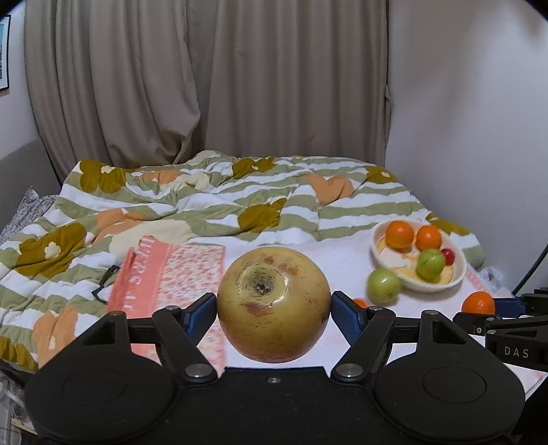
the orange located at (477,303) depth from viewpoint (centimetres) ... 16.8
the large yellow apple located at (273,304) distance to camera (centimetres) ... 12.2
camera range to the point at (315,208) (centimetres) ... 90.7
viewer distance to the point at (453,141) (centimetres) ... 85.2
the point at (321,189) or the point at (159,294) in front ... point at (159,294)
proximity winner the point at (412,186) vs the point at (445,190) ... point at (445,190)
